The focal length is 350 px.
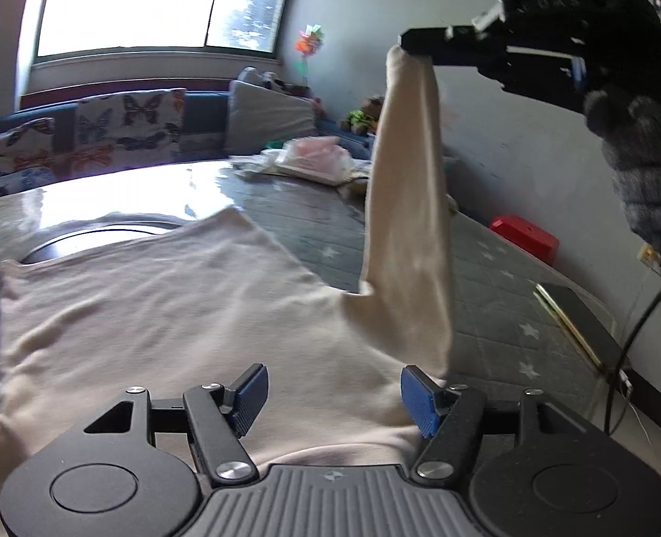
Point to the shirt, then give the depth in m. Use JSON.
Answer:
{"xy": [157, 305], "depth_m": 0.254}

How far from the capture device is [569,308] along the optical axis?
0.367 meters

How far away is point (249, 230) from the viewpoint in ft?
1.214

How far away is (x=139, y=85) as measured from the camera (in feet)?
5.854

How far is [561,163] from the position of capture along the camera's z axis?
4.224ft

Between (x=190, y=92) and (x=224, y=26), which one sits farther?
(x=224, y=26)

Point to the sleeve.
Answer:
(407, 203)

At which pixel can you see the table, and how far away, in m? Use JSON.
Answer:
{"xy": [315, 222], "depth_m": 0.450}

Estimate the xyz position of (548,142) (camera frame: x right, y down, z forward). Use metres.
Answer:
(1.016, -0.610, 1.314)

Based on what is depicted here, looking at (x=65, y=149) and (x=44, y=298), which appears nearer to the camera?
(x=44, y=298)

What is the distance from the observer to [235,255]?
333 millimetres

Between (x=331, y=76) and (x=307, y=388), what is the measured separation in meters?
2.542

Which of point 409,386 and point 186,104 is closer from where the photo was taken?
point 409,386

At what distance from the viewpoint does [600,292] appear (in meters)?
1.244

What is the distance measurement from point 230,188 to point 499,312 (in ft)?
1.347

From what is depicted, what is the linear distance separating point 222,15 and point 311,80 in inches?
39.40

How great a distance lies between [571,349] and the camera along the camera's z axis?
1.006 ft

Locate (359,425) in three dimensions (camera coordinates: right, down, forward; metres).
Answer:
(0.017, 0.093, 0.190)

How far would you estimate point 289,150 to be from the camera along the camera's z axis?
61.4cm

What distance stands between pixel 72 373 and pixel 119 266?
13.5 cm
